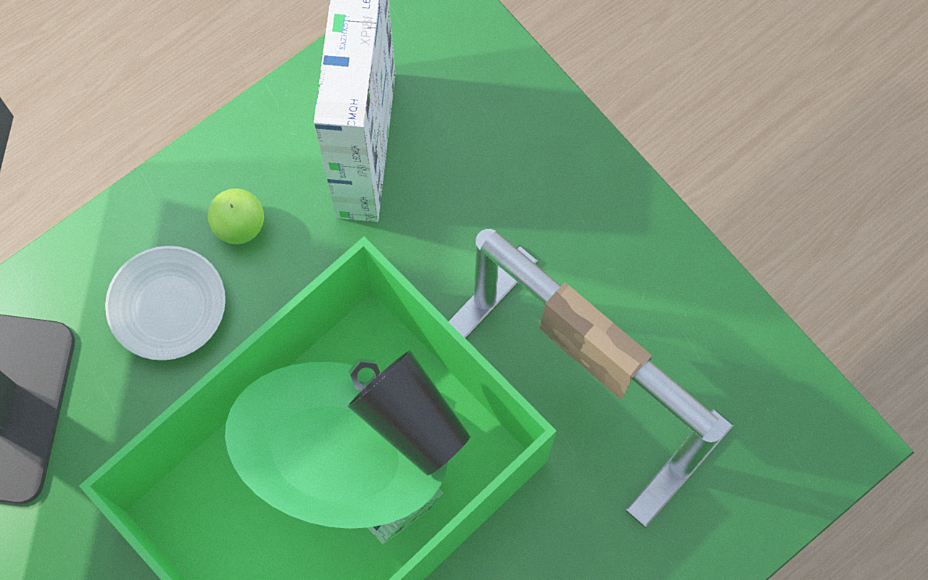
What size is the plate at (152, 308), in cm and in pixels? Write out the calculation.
Physical size ≈ 14.2 cm
Opposite edges: (111, 330), (219, 275)
Size in the image = √((219 − 111)² + (330 − 275)²) = 121 px
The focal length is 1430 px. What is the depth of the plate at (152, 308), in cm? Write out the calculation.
Depth = focal length × physical size ÷ size in the image = 1430 × 14.2 ÷ 121 = 167.8 cm
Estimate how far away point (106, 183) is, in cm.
276.7
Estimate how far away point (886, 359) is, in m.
2.666
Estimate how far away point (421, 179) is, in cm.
177.1
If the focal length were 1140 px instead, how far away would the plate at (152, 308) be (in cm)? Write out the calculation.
Depth = focal length × physical size ÷ size in the image = 1140 × 14.2 ÷ 121 = 133.8 cm
